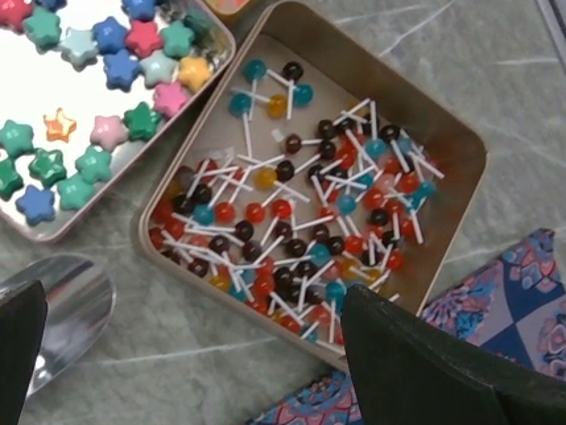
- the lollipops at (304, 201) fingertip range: 23.3 centimeters.
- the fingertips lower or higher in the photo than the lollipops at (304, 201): Lower.
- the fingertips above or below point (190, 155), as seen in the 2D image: Below.
